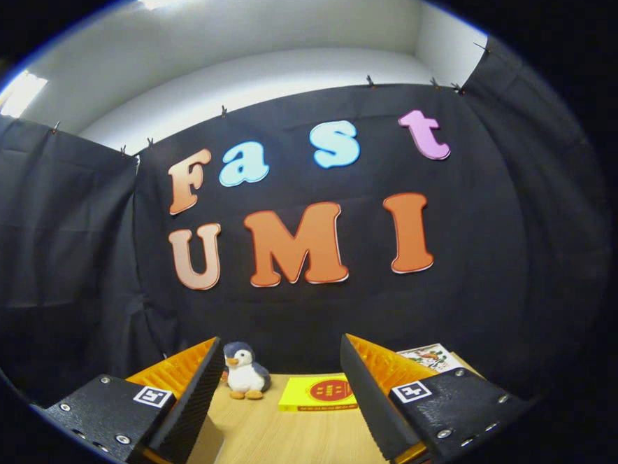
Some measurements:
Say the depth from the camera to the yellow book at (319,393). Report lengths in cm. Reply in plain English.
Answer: The camera is separated from the yellow book at (319,393) by 47.2 centimetres.
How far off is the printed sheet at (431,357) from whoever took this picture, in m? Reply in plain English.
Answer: The distance between the lens and the printed sheet at (431,357) is 0.488 metres.
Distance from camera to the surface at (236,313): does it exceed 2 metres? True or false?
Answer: False
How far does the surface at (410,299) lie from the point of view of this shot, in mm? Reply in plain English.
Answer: The camera is separated from the surface at (410,299) by 724 millimetres.
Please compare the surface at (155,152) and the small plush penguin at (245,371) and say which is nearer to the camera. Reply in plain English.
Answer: The nearer to the camera, of the surface at (155,152) and the small plush penguin at (245,371), is the small plush penguin at (245,371).
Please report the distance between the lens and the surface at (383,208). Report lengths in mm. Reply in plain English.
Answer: The camera sees the surface at (383,208) at a depth of 807 millimetres.
